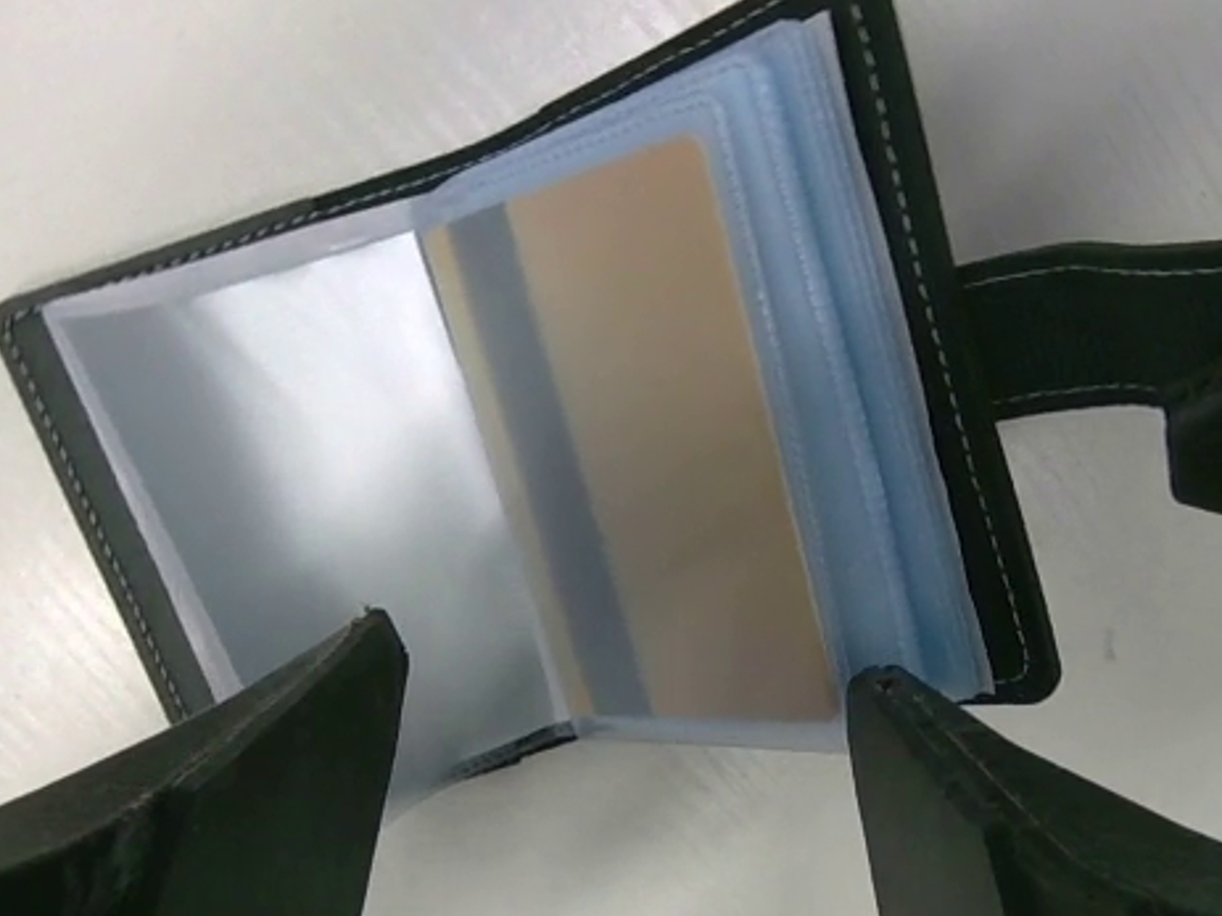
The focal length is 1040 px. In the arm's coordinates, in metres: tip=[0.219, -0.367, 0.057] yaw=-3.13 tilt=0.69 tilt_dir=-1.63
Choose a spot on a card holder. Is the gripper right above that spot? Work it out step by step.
Card holder: pixel (605, 394)
Where the gripper would land: (616, 651)
Offset right in the image ≈ -0.001 m
Offset up in the image ≈ 0.041 m
Image right, in the arm's axes = (cos(yaw), sin(yaw)) = (cos(-3.13), sin(-3.13)) = (-1.000, -0.012)
Image up, in the arm's axes = (-sin(yaw), cos(yaw)) = (0.012, -1.000)
Move = offset right · image right + offset up · image up = -0.001 · (-1.000, -0.012) + 0.041 · (0.012, -1.000) = (0.001, -0.041) m
Target = tip + move = (0.219, -0.367) + (0.001, -0.041) = (0.220, -0.408) m
Length of the move = √(0.001² + (-0.041)²) = 0.041 m
Lined up (within 0.02 m)? 0.041 ≥ 0.02, so no
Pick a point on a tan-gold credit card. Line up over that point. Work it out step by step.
Tan-gold credit card: pixel (587, 294)
Where the gripper would land: (616, 651)
Offset right in the image ≈ -0.003 m
Offset up in the image ≈ 0.056 m
Image right, in the arm's axes = (cos(yaw), sin(yaw)) = (cos(-3.13), sin(-3.13)) = (-1.000, -0.012)
Image up, in the arm's axes = (-sin(yaw), cos(yaw)) = (0.012, -1.000)
Move = offset right · image right + offset up · image up = -0.003 · (-1.000, -0.012) + 0.056 · (0.012, -1.000) = (0.004, -0.056) m
Target = tip + move = (0.219, -0.367) + (0.004, -0.056) = (0.223, -0.423) m
Length of the move = √(0.004² + (-0.056)²) = 0.056 m
Lined up already (within 0.02 m)? 0.056 ≥ 0.02, so no
